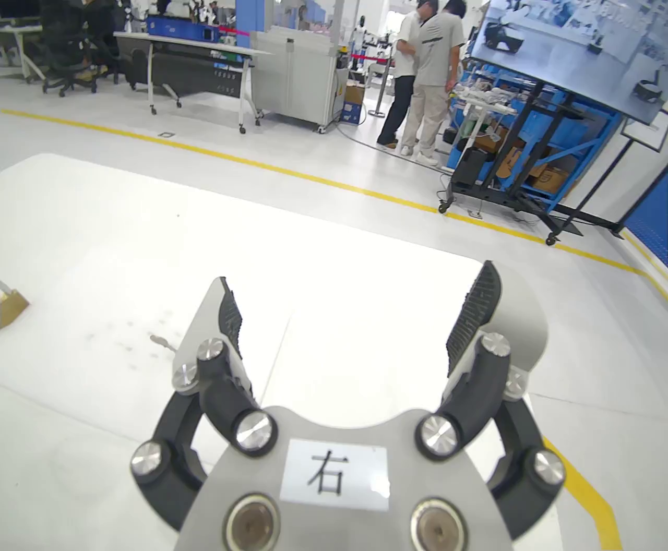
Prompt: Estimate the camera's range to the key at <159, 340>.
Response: 0.28 metres

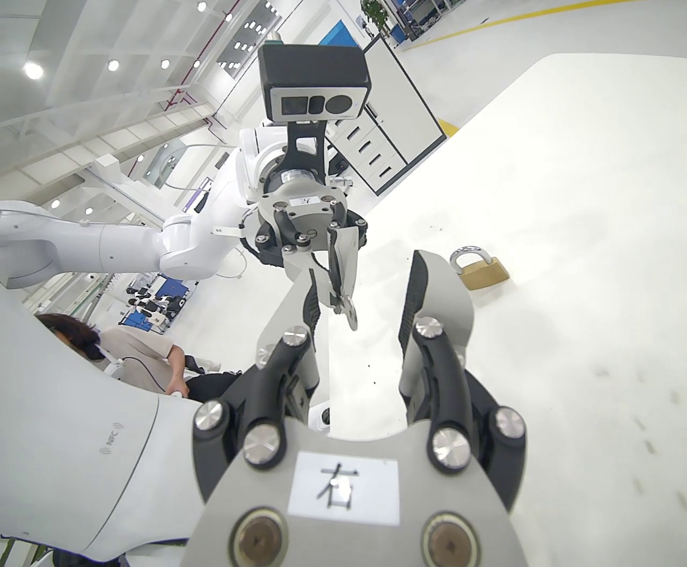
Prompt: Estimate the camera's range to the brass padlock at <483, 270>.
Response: 0.26 metres

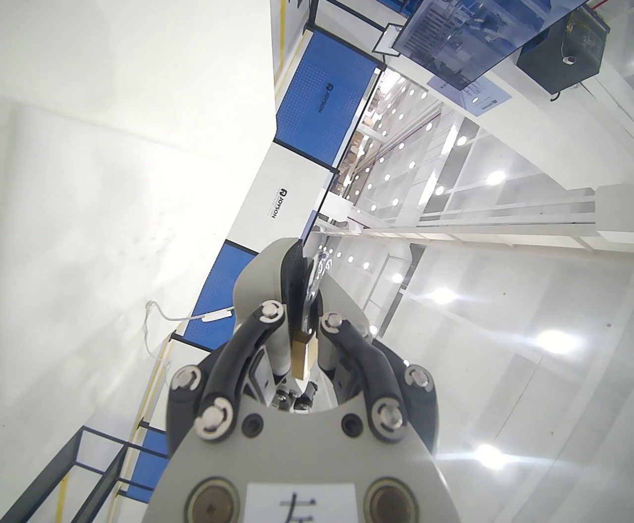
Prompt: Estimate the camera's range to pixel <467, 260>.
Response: 5.70 metres

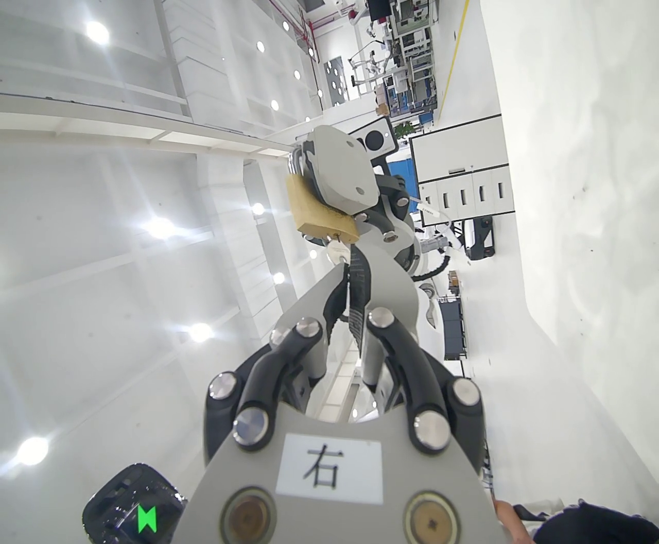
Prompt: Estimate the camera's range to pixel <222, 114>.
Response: 4.47 metres

